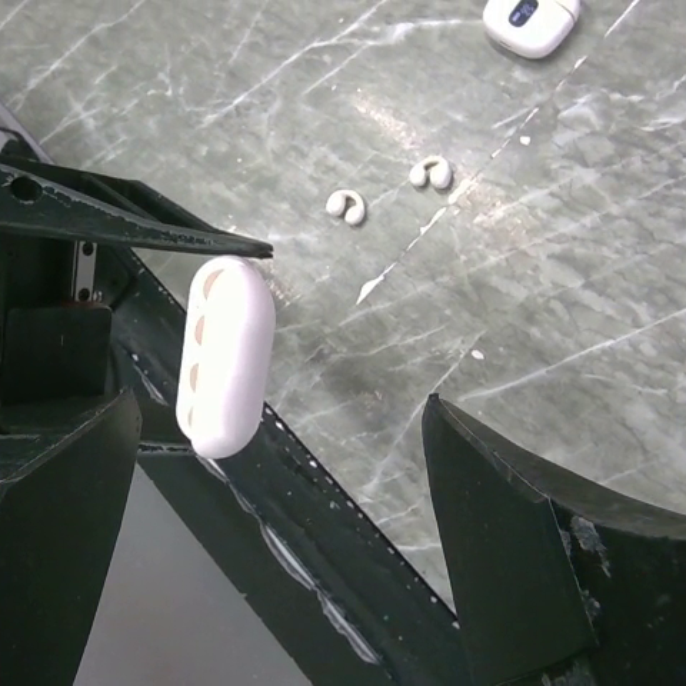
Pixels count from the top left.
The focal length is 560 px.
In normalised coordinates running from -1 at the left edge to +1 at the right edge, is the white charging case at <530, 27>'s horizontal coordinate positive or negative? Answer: Positive.
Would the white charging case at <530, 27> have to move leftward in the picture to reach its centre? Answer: Yes.
